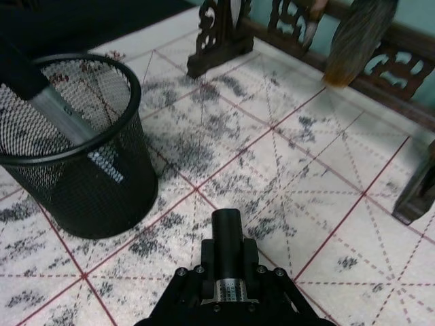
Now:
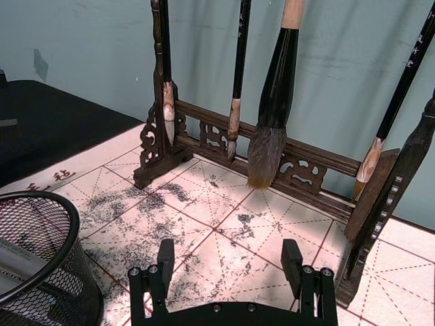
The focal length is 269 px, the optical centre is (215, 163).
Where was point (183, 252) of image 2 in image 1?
[238, 146]
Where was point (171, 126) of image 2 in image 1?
[237, 2]
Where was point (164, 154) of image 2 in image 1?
[222, 41]
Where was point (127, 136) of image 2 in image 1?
[180, 21]
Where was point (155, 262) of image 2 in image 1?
[208, 152]
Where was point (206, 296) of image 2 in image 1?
[259, 191]
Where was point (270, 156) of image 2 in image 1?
[365, 40]
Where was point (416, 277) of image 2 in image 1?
out of view
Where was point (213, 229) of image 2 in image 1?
[270, 128]
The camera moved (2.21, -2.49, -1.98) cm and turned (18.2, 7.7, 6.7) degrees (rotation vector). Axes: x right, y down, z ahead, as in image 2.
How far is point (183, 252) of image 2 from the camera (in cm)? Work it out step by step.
In image 1: (238, 146)
Lens distortion: small
Without the rotation = (238, 146) rotated by (-18.2, -7.7, -6.7) degrees = (205, 232)
Shift in x = 205 - 183 = 22 px
Pixels from centre = 205 - 215 = -10 px
Depth = (focal length × move right - pixels from centre × move ahead) / shift = (269 × 2.21 - (-10) × (-1.98)) / 22 = (594.49 - 19.8) / 22 = 574.69 / 22 = 26.1 cm
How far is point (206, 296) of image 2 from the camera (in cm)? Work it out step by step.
In image 1: (259, 191)
Lens distortion: small
Without the rotation = (259, 191) rotated by (-18.2, -7.7, -6.7) degrees = (233, 279)
Shift in x = 233 - 206 = 27 px
Pixels from centre = 233 - 215 = 18 px
Depth = (focal length × move right - pixels from centre × move ahead) / shift = (269 × 2.21 - 18 × (-1.98)) / 27 = (594.49 - (-35.64)) / 27 = 630.13 / 27 = 23.3 cm
